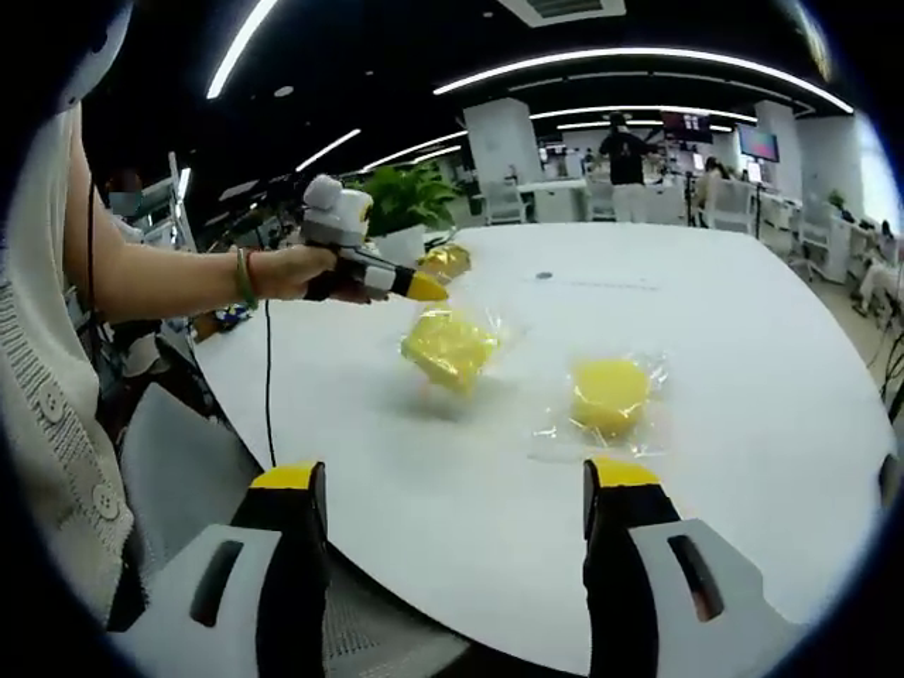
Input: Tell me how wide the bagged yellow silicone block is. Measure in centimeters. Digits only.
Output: 9.6
